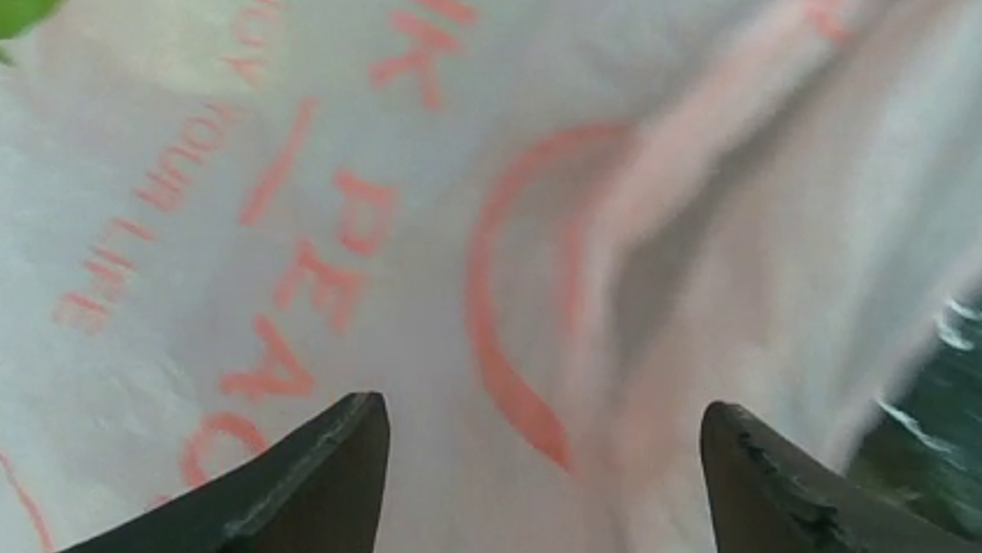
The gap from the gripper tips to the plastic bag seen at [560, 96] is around 7cm.
